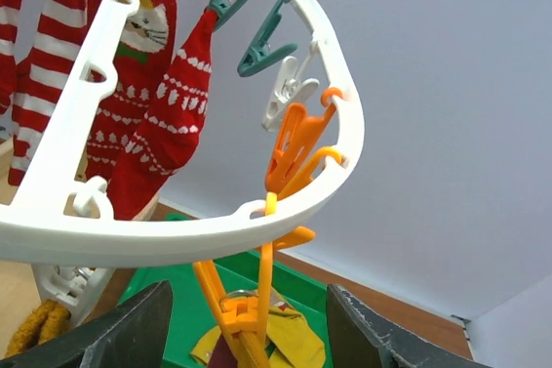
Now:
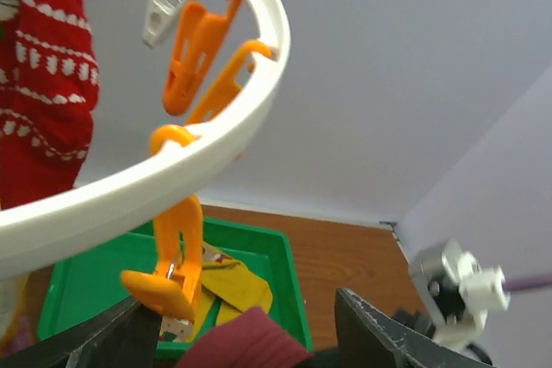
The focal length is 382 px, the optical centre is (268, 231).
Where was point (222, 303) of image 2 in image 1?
[275, 350]
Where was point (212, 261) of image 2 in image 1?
[274, 306]
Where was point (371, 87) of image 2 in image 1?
[471, 176]
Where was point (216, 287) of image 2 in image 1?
[272, 332]
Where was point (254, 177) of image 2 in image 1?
[333, 237]
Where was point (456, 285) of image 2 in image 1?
out of view
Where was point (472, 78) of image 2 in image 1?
out of view
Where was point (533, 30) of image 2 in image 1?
out of view
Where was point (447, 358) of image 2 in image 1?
on the gripper
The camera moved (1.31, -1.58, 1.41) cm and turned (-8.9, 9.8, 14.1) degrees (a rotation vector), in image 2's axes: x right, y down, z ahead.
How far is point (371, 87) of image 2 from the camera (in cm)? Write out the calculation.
Match in image 1: (471, 176)
Lens distortion: small
Corrected for the turn = (471, 176) rotated by (8.9, -9.8, -14.1) degrees = (375, 81)
Parallax in y = 81 - 87 = -6 px, too small to triangulate
Depth by eye ≈ 69.6 cm
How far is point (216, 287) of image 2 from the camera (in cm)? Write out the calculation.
Match in image 1: (272, 332)
Lens distortion: small
Corrected for the turn = (272, 332) rotated by (8.9, -9.8, -14.1) degrees = (224, 276)
Parallax in y = 276 - 287 = -11 px
Pixels from centre = 276 - 231 = 45 px
Depth = (focal length × move down - pixels from centre × move ahead) / parallax = (382 × (-1.58) - 45 × 1.41) / (-11) = (-603.56 - 63.45) / (-11) = -667.01 / (-11) = 60.6 cm
